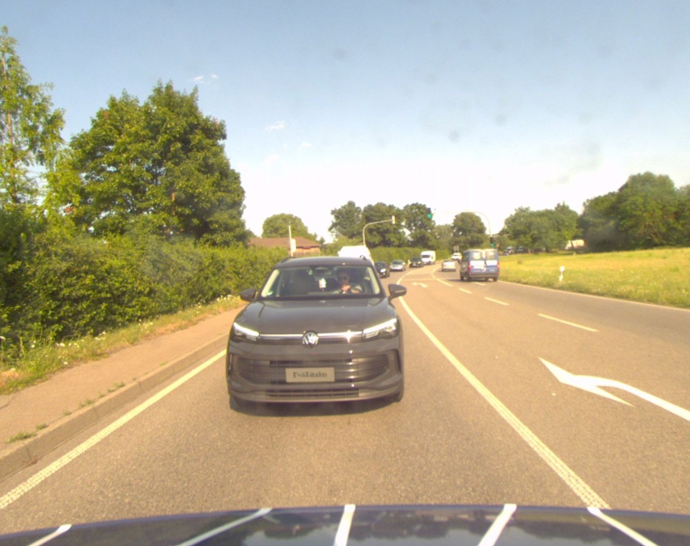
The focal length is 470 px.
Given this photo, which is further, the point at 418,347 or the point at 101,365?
the point at 418,347

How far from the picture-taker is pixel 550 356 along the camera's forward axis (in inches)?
305

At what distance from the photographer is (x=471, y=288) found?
24.8 meters

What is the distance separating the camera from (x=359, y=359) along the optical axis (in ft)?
14.5

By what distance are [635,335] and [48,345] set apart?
10.6 meters

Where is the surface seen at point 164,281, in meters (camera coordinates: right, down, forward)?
(-5.18, 0.25, 13.73)

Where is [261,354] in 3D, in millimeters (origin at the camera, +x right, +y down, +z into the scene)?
(-765, 747, 4396)

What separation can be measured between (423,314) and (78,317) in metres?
9.19

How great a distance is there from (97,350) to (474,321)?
872 centimetres

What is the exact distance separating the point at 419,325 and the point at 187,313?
21.3ft

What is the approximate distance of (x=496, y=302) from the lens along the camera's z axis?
16.8 metres

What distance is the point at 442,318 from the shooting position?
13391 millimetres

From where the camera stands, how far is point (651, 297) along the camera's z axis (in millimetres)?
14445

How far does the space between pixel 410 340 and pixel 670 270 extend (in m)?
18.5

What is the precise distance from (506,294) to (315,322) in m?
16.8

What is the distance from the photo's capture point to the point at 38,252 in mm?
8223

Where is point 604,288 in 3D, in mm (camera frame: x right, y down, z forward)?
(9830, 576, 17807)

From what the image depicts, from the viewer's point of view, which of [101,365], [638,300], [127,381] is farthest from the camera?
[638,300]

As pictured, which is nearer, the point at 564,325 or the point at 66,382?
the point at 66,382

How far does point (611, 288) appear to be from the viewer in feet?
56.3

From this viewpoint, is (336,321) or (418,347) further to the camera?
(418,347)

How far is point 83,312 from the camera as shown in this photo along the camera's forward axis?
8730mm

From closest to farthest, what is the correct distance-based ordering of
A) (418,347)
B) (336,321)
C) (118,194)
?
(336,321)
(418,347)
(118,194)
